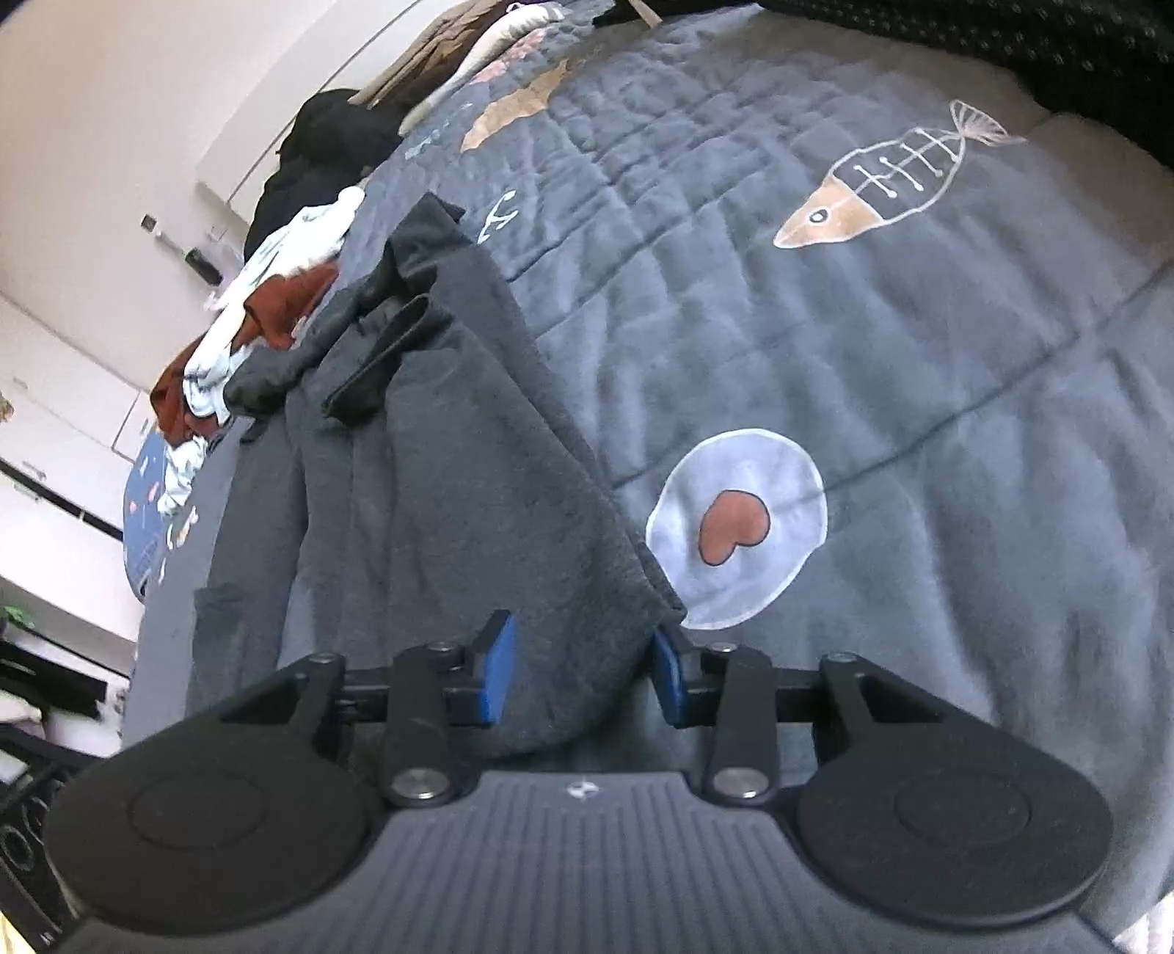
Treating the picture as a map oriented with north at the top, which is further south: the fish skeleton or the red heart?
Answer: the red heart
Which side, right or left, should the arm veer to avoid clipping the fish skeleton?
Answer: left
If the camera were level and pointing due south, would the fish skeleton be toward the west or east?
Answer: west
